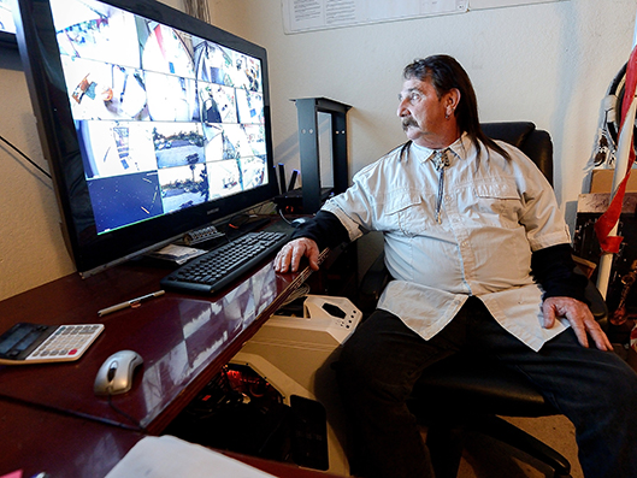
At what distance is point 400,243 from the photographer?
4.14ft

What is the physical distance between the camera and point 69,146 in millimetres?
821

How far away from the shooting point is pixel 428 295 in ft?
3.71

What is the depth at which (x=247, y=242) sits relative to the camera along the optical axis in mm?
1191

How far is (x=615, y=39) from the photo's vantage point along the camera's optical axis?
149 cm

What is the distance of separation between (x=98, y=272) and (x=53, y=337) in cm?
40

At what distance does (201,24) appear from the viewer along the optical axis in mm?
1186

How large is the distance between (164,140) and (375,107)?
112cm

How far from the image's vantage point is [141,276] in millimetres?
1021

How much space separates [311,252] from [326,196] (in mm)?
760

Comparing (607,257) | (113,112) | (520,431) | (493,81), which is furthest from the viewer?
(493,81)

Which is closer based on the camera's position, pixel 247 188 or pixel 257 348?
pixel 257 348

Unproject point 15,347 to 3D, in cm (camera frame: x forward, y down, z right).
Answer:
(67, 19, -52)

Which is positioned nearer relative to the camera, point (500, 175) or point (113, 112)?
point (113, 112)

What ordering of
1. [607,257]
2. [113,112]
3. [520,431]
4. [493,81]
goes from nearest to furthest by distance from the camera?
[113,112] < [520,431] < [607,257] < [493,81]

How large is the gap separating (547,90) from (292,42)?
121 cm

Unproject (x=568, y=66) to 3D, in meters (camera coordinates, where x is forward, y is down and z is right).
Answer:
(1.56, -0.74, 1.08)

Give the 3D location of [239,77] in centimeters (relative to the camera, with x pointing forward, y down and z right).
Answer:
(138, -59, -28)

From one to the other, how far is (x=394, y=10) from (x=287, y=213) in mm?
1041

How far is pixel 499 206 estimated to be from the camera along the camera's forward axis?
1180mm

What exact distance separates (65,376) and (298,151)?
160 cm

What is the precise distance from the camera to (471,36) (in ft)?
5.37

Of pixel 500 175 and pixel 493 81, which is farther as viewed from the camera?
pixel 493 81
